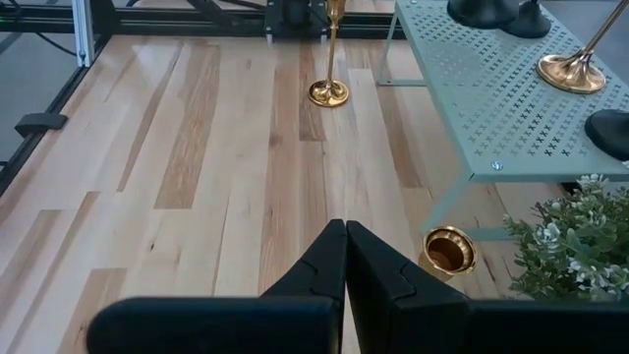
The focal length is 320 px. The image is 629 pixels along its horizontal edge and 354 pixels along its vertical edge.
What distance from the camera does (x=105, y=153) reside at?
43.2 cm

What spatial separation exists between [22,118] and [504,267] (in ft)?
2.210

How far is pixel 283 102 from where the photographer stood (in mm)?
513

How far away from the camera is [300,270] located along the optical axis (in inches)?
2.70

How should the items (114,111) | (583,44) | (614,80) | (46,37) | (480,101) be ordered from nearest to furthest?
1. (480,101)
2. (614,80)
3. (583,44)
4. (114,111)
5. (46,37)

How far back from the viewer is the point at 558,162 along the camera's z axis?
27.0 centimetres

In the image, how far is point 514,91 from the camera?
33.0 centimetres

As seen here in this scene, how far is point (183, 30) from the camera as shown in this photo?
621 millimetres

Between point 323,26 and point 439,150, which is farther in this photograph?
point 323,26

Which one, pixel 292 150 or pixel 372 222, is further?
pixel 292 150

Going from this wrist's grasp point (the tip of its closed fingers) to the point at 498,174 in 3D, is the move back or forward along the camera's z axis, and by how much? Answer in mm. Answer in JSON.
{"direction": "forward", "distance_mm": 150}

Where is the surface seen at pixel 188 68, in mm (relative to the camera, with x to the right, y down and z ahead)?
(-225, -198, 560)

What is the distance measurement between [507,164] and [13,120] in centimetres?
64.1

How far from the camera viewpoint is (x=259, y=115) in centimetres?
49.1

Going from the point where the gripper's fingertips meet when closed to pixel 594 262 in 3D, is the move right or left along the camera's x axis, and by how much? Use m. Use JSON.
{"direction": "right", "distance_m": 0.157}

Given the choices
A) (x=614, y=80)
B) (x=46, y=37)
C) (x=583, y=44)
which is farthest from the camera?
(x=46, y=37)

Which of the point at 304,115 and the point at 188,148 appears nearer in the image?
the point at 188,148

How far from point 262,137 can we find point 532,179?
13.05 inches

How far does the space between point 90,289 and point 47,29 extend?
1.878 ft

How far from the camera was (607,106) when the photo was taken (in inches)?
12.66

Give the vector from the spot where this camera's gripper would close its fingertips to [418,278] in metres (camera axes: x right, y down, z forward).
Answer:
(0.011, 0.002, -0.044)

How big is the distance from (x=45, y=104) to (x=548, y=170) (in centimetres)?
66.0

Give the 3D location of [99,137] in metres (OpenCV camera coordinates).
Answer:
(-0.308, -0.061, 0.451)

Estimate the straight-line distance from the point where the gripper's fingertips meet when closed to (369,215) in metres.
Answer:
0.288

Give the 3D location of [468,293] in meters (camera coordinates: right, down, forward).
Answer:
(0.163, 0.121, 0.337)

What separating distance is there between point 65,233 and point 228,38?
0.446m

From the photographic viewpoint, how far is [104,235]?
35.8 cm
